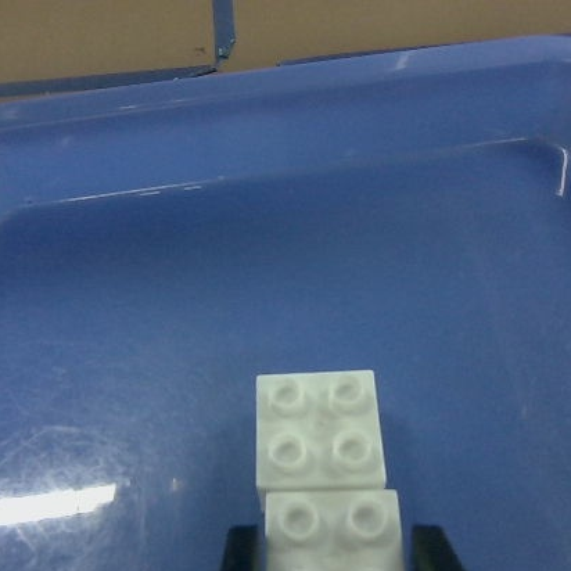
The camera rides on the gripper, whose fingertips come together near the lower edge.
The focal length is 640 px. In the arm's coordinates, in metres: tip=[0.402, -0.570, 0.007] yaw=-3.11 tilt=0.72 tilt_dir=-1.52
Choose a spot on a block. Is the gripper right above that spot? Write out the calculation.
Block: at (334, 560)
Spot straight below the gripper: (335, 569)
Error right in the picture ≈ 0.000 m
Error up in the picture ≈ -0.002 m
Picture right, in the arm's axes = (cos(yaw), sin(yaw)) = (cos(-3.11), sin(-3.11)) = (-1.000, -0.032)
Picture up, in the arm's axes = (-sin(yaw), cos(yaw)) = (0.032, -1.000)
Move = error right × picture right + error up × picture up = 0.000 × (-1.000, -0.032) + (-0.002) × (0.032, -1.000) = (0.000, 0.002) m
New position = tip + move = (0.402, -0.570) + (0.000, 0.002) = (0.402, -0.568) m
Distance to move = √(0.000² + 0.002²) = 0.002 m
Lined up (within 0.02 m)? 0.002 < 0.02, so yes
